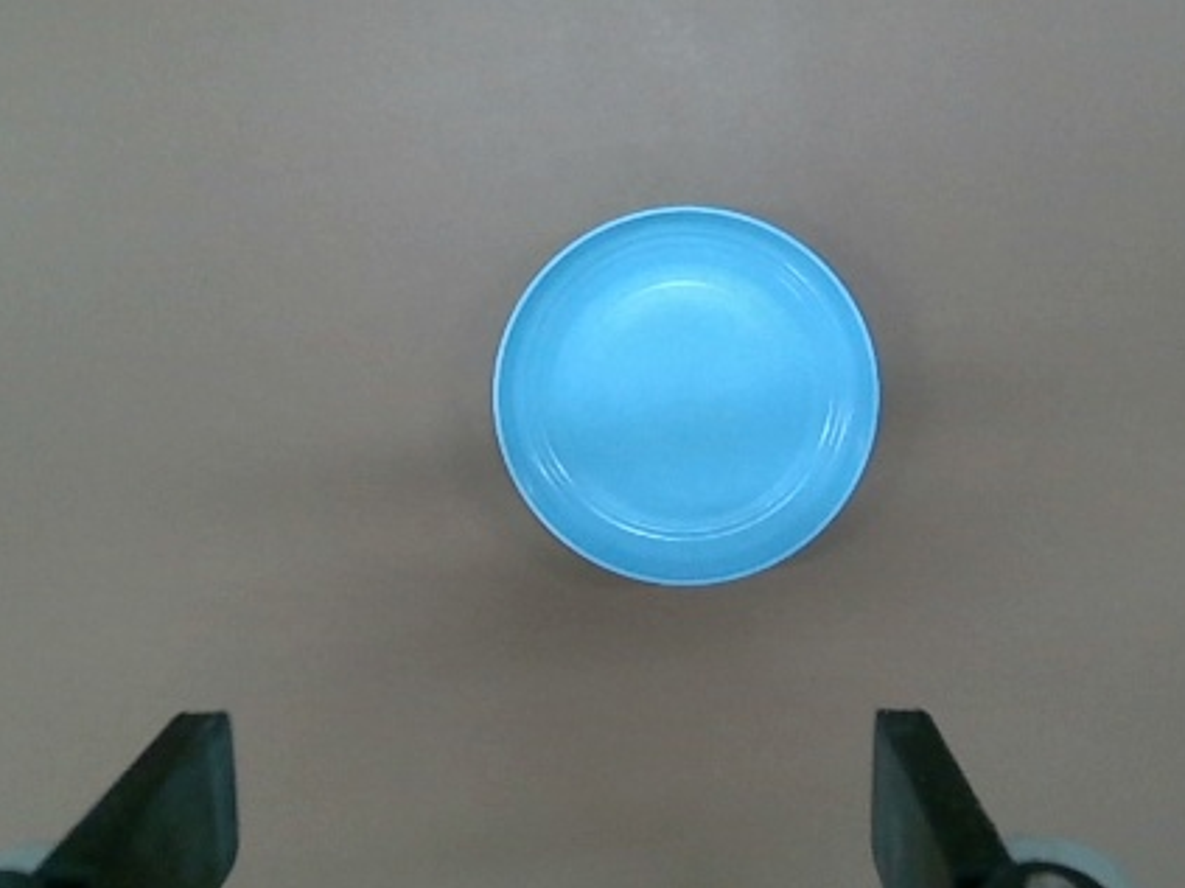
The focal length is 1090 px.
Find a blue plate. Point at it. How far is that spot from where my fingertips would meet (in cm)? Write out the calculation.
Where the fingertips would meet: pixel (556, 733), depth ~ 16.4 cm
Blue plate: pixel (687, 365), depth ~ 57.2 cm
Forward = object depth - fingertip depth = 57.2 - 16.4 = 40.8 cm
Right of the fingertips ~ 4.3 cm
Down from the fingertips ~ -4.0 cm
Straight-line distance = sqrt(forward**2 + right**2 + down**2) = sqrt(40.8**2 + 4.3**2 + (-4.0)**2) = 41.2 cm
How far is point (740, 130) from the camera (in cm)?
56.5
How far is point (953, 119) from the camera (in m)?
0.56
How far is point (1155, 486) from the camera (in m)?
0.58
